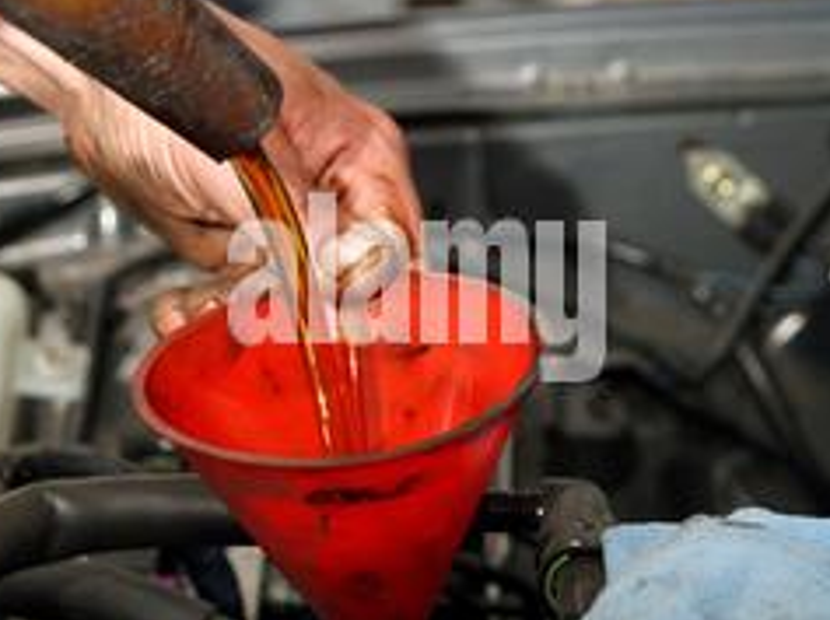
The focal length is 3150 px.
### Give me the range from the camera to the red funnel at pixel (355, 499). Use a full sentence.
The distance from the camera to the red funnel at pixel (355, 499) is 41.7 inches.

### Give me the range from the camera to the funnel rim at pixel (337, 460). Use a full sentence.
The distance from the camera to the funnel rim at pixel (337, 460) is 41.1 inches.

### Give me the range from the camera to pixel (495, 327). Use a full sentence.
The distance from the camera to pixel (495, 327) is 44.9 inches.

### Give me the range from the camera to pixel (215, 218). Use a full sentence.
The distance from the camera to pixel (215, 218) is 51.8 inches.

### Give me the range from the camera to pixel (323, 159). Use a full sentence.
The distance from the camera to pixel (323, 159) is 50.4 inches.

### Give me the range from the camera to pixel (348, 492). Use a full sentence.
The distance from the camera to pixel (348, 492) is 41.5 inches.

